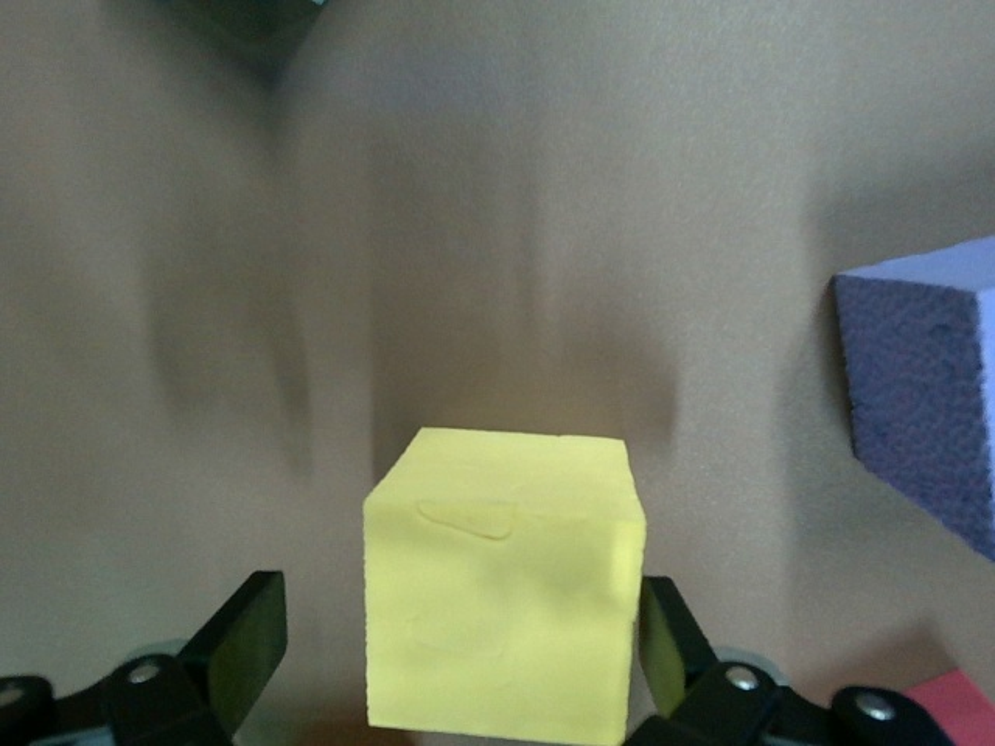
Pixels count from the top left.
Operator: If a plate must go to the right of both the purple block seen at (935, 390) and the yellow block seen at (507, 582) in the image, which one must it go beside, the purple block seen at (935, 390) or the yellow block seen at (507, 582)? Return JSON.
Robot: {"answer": "the purple block"}
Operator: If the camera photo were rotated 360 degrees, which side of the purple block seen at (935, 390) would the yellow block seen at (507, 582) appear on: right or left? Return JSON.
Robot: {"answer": "left"}
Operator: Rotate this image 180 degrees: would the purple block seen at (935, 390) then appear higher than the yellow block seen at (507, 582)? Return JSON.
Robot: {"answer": "no"}
